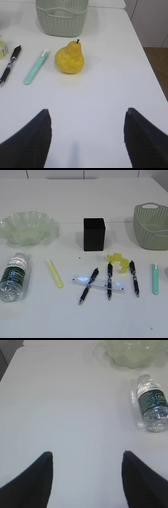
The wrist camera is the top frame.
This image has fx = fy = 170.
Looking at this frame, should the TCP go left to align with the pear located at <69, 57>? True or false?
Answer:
true
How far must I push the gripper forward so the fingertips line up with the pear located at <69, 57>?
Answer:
approx. 11.4 in
